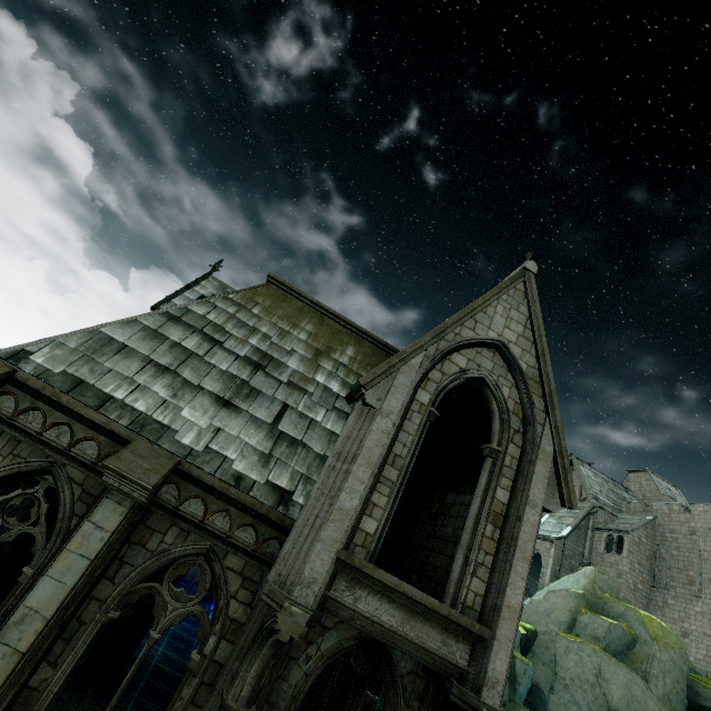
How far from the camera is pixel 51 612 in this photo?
544cm

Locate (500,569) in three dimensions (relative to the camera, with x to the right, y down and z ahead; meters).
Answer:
(2.84, 4.19, 6.96)

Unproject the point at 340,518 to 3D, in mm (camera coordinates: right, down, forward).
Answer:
(-269, 2919, 6375)

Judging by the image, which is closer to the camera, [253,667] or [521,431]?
[253,667]

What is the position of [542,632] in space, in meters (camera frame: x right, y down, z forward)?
(12.32, 18.25, 23.41)

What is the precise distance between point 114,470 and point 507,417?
7954mm

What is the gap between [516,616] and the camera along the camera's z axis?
6.62 meters

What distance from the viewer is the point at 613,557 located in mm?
31859

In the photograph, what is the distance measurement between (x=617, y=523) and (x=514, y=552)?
37.0m

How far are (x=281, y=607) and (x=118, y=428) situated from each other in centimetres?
429

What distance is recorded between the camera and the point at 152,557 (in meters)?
6.46

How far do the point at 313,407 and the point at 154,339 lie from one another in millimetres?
4104

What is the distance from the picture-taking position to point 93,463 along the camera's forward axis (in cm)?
637

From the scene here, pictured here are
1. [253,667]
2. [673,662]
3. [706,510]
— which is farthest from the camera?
[706,510]

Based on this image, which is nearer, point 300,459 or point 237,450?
point 237,450

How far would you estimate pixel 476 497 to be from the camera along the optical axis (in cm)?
767

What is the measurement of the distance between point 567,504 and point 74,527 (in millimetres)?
9429

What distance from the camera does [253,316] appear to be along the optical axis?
10.3m

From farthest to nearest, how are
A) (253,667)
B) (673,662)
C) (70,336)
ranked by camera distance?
(673,662), (70,336), (253,667)

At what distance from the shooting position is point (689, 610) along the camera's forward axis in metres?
27.2

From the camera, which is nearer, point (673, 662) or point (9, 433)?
point (9, 433)

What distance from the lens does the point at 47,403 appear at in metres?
6.49

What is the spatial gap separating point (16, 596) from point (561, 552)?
3973cm
